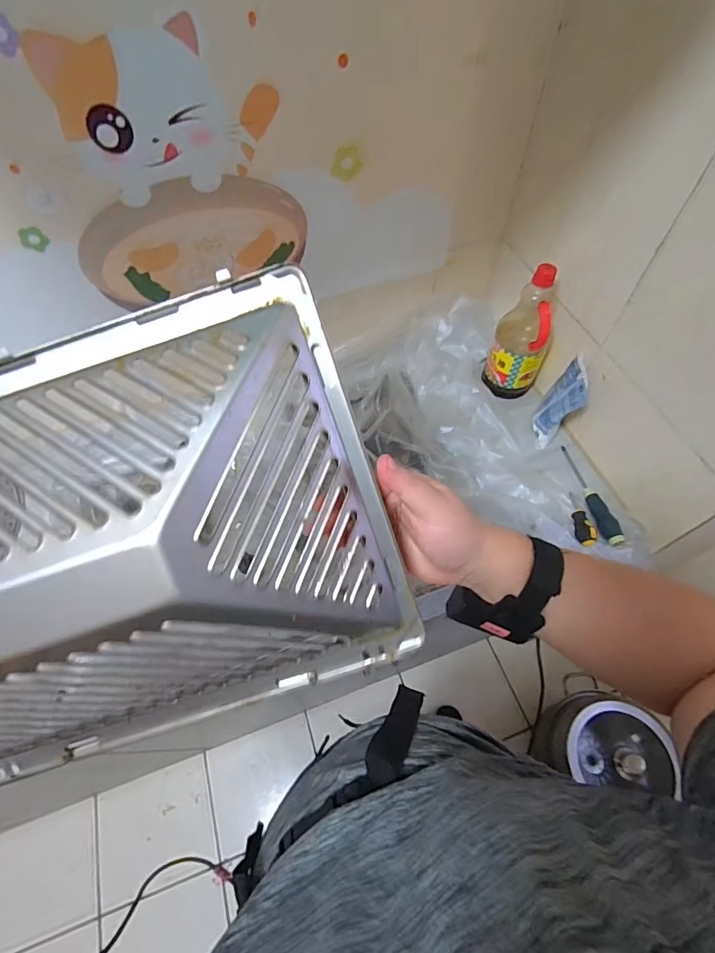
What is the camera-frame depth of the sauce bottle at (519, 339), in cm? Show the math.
Opposite edges: (548, 263), (503, 399)
Real size parallel to the image plane ~ 26.4 cm
Apparent size = sqrt((548 - 503)**2 + (399 - 263)**2) = 143 px
Focal length ~ 440 px
Distance = focal length * real size / apparent size = 440 * 26.4 / 143 = 81.2 cm
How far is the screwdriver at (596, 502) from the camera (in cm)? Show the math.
Opposite edges: (565, 447), (611, 546)
Real size parallel to the image plane ~ 19.5 cm
Apparent size = sqrt((611 - 565)**2 + (546 - 447)**2) = 109 px
Distance = focal length * real size / apparent size = 440 * 19.5 / 109 = 78.7 cm
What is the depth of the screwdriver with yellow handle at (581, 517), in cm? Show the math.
Opposite edges: (569, 496), (596, 543)
Real size parallel to the image plane ~ 9.4 cm
Apparent size = sqrt((596 - 569)**2 + (543 - 496)**2) = 54 px
Distance = focal length * real size / apparent size = 440 * 9.4 / 54 = 76.6 cm
